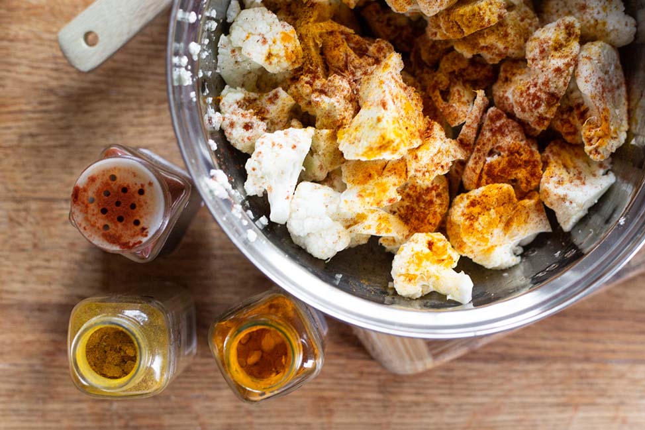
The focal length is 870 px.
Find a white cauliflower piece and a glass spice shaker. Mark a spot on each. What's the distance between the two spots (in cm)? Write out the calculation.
White cauliflower piece: pixel (602, 99), depth ~ 41.7 cm
Glass spice shaker: pixel (132, 203), depth ~ 43.5 cm
Gap in the image plane ~ 23.5 cm
Depth gap = 43.5 - 41.7 = 1.8 cm
Distance = sqrt(gap in the image plane**2 + depth gap**2) = sqrt(23.5**2 + 1.8**2) = 23.6 cm
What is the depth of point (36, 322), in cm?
50.6
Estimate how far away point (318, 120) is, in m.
0.424
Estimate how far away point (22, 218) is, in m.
0.497
